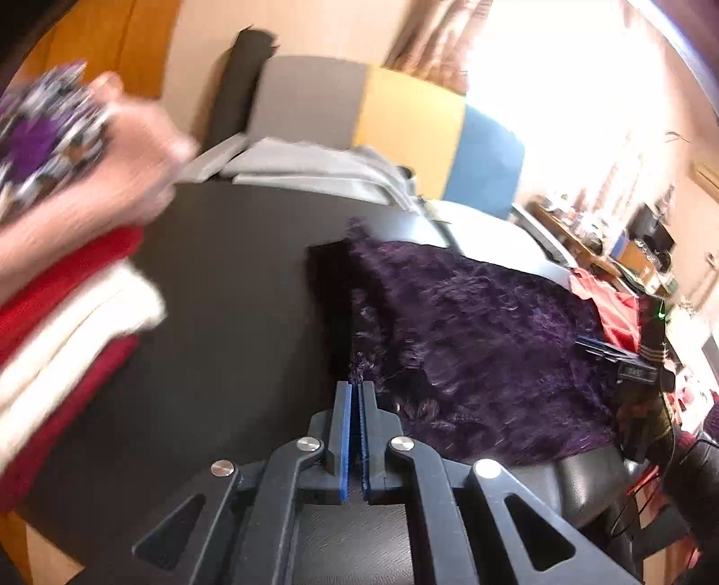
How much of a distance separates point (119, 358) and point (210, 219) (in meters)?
0.239

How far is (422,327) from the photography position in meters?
0.237

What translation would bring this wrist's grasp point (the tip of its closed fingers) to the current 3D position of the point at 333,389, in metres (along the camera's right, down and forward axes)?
(-0.015, 0.022, 0.068)

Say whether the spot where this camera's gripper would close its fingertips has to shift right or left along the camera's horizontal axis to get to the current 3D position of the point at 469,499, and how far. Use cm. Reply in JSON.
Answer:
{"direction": "right", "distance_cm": 3.3}

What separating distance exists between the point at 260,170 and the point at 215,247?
46.7cm

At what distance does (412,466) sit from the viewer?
0.068 m

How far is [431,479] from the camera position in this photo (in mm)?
62

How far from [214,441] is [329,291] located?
0.177 meters

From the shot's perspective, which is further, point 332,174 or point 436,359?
point 332,174

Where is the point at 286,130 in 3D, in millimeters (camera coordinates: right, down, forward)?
(-237, -631, 798)

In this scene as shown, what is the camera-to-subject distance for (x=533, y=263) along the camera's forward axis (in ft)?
1.731

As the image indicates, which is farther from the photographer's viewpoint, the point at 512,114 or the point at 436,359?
the point at 512,114

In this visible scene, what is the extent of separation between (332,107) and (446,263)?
80.8 cm

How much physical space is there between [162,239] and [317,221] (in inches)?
8.52

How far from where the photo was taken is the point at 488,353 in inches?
9.54

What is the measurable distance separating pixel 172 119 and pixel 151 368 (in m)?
1.346

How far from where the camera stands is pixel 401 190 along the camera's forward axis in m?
0.792

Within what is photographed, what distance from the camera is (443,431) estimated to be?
176 millimetres

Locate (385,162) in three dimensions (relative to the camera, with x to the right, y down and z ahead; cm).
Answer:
(10.2, -48.5, 80.5)

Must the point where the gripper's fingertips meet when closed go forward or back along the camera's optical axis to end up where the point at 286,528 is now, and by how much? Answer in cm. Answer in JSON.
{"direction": "back", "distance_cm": 8.5}

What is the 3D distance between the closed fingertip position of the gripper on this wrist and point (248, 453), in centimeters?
8.7

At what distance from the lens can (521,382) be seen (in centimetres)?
23.2

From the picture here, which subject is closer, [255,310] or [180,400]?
[180,400]

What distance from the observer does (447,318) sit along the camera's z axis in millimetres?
257

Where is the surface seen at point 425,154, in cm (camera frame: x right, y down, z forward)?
(26.3, -58.4, 88.7)

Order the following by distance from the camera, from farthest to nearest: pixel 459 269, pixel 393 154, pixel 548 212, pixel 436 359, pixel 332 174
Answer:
pixel 548 212 → pixel 393 154 → pixel 332 174 → pixel 459 269 → pixel 436 359

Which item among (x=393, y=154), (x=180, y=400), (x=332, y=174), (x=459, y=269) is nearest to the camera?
(x=180, y=400)
